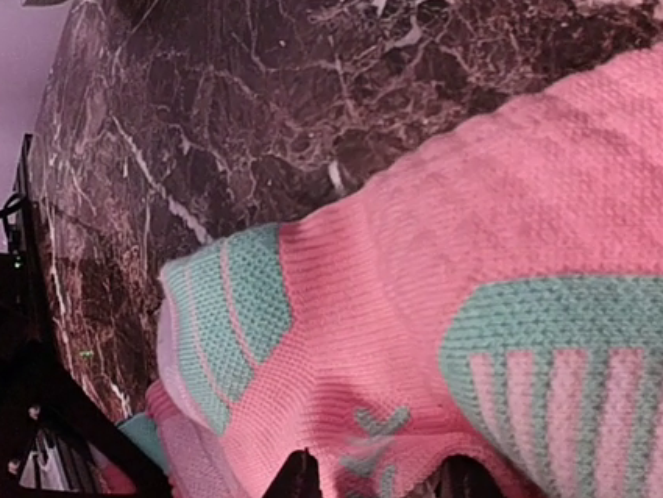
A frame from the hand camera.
Assess if the spot at (493, 2) is at a larger distance from the camera than the spot at (596, 352).
Options: Yes | No
Answer: Yes
The spot at (454, 478) or the spot at (170, 97), farther from camera?
Options: the spot at (170, 97) | the spot at (454, 478)
Answer: the spot at (170, 97)
How far would I have to move to get from the spot at (454, 478) to the spot at (170, 97) in a straight line?
Options: 20.0 centimetres | 8.4 centimetres | 13.0 centimetres
Answer: 20.0 centimetres
